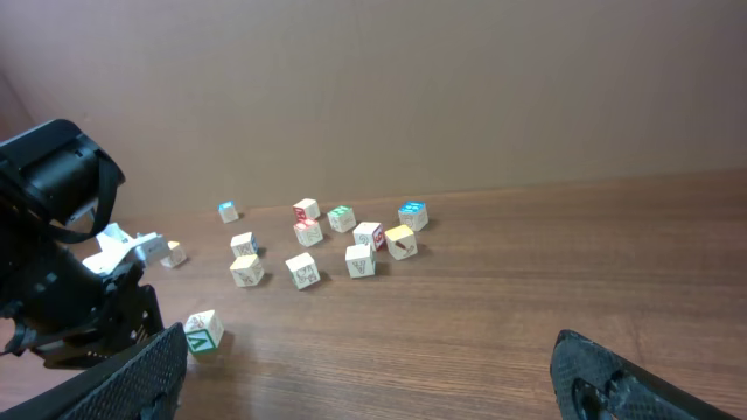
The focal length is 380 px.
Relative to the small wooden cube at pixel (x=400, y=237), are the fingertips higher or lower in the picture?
lower

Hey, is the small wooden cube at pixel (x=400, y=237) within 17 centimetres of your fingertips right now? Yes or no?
no

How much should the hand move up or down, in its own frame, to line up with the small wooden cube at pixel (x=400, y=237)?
down by 15.4 centimetres

